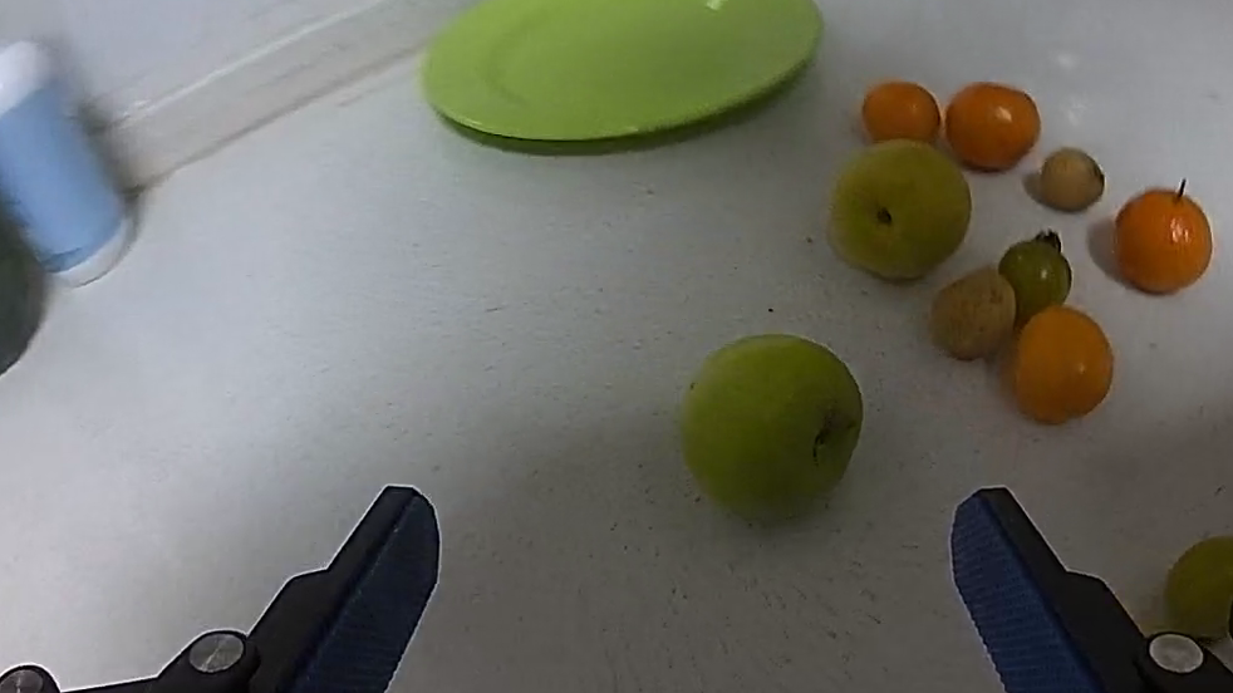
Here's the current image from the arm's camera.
- How far is the green plate from me, looking through this camera?
[A] 0.43 m
[B] 0.24 m
[C] 0.76 m
- A
- Distance of the green plate at (651, 42) relative to the green apple at (769, 411)?
[A] 0.30 m
[B] 0.48 m
- A
- Looking at this photo, what's the depth of the green apple at (769, 411)?
[A] 0.11 m
[B] 0.19 m
- B
- Judging by the image, how wide do you think the green apple at (769, 411) is?
[A] 0.01 m
[B] 0.05 m
[C] 0.02 m
[D] 0.03 m
- B
